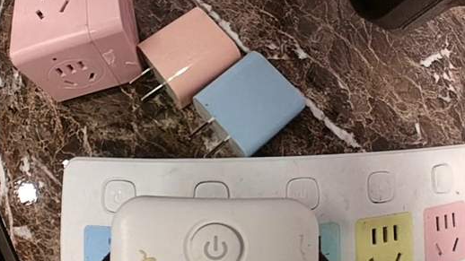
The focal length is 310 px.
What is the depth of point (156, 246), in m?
0.064
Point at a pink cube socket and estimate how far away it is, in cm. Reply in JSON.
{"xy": [70, 25], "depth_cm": 12.1}
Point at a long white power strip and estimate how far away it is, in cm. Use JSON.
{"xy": [401, 201], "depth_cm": 12.0}
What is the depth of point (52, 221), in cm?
14.2
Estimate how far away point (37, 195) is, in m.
0.146
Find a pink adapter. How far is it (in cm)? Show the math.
Location: (188, 56)
Edge pixels: (155, 34), (202, 87)
Size in the image = √((202 − 155)² + (87 − 34)²) = 71 px
Actual size ≈ 3.6 cm
Distance from the camera = focal length × actual size ÷ size in the image = 310 × 3.6 ÷ 71 = 15.7 cm
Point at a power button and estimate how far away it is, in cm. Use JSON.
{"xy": [214, 255], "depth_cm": 6.3}
